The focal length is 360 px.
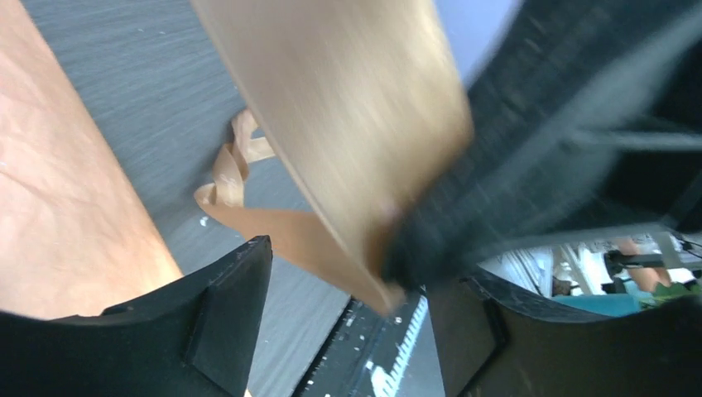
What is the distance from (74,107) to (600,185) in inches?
13.05

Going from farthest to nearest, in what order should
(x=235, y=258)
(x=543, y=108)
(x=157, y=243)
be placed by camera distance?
(x=157, y=243) → (x=235, y=258) → (x=543, y=108)

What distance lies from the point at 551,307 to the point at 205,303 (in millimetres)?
77

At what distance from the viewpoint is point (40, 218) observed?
0.714 ft

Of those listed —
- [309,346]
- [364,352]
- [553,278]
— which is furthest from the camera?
[553,278]

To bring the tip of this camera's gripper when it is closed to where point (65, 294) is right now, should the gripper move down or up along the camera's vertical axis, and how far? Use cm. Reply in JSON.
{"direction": "down", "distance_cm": 4.1}

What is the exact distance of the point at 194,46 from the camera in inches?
15.57

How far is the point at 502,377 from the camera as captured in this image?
0.235 ft

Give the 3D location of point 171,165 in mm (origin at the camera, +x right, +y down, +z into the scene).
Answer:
(-171, -33, 341)

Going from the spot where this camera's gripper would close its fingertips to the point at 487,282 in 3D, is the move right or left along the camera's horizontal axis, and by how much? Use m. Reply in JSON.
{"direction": "right", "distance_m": 0.039}

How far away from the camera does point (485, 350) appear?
8.0 centimetres

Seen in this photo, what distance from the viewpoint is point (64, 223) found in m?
0.23

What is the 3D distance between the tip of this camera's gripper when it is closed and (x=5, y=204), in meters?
0.20

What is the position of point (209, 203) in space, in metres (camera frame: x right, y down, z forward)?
(-0.136, 0.004, 0.341)

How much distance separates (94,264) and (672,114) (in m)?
0.30

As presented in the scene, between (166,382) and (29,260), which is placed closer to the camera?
(166,382)

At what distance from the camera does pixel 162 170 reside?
1.092 feet

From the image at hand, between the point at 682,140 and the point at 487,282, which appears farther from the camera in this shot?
the point at 487,282

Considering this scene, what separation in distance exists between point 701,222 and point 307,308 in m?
0.37

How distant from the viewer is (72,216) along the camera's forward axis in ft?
0.77

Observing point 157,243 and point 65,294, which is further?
point 157,243

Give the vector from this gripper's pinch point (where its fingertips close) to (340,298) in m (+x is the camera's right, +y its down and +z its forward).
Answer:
(-0.010, 0.106, 0.301)

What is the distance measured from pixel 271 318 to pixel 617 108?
0.36 metres

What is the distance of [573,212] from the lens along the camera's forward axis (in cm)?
8.3

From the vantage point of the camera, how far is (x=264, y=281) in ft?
0.46

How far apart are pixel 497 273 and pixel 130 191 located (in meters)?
0.77

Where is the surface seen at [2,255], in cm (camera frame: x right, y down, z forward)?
(-19.6, 3.1, 20.0)
